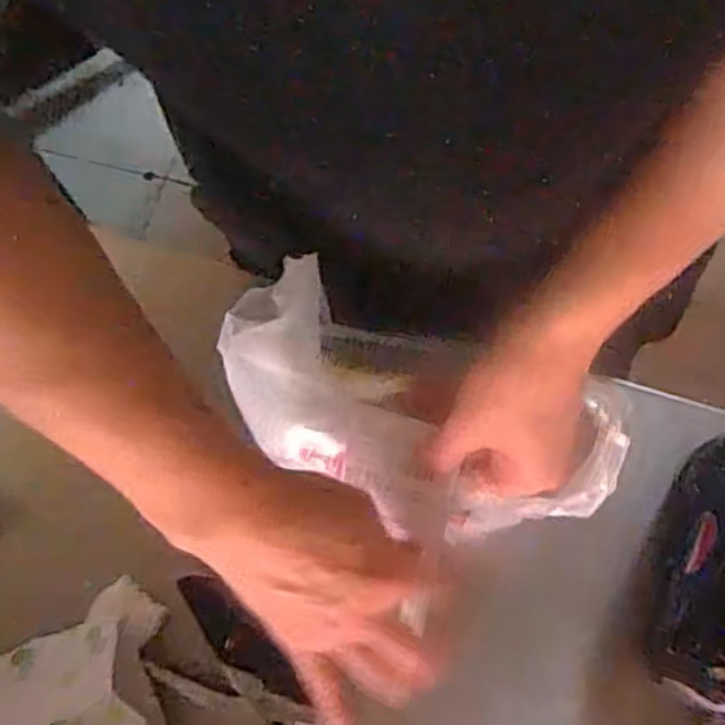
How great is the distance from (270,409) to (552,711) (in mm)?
336

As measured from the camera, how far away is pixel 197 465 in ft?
1.372

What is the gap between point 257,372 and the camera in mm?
517

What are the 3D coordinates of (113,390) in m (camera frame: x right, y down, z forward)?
(-0.126, 0.014, 0.403)

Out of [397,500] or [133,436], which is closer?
[133,436]

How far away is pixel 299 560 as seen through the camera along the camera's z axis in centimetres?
42.3

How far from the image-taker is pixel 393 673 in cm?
45.5

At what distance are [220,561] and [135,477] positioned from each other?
0.063m

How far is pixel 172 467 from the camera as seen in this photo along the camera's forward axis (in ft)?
1.351

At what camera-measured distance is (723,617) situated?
0.492 metres

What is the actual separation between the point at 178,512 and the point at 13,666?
0.273 meters

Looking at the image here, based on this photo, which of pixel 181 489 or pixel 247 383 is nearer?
pixel 181 489

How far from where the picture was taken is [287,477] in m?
0.436

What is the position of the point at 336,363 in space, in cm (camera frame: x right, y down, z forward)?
(-1.6, 0.1, 49.5)

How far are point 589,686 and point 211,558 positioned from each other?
1.177 feet

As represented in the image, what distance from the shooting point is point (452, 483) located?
1.569ft

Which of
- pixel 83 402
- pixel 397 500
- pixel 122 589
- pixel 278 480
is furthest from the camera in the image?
pixel 122 589

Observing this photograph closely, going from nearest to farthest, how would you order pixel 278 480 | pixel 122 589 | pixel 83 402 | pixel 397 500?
pixel 83 402 < pixel 278 480 < pixel 397 500 < pixel 122 589

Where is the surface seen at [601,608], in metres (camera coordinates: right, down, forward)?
(0.196, 0.201, 0.630)

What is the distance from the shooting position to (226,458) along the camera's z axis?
0.426 meters

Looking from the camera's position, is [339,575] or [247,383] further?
[247,383]

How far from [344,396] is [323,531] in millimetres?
96

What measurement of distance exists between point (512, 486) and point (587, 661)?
0.250 meters
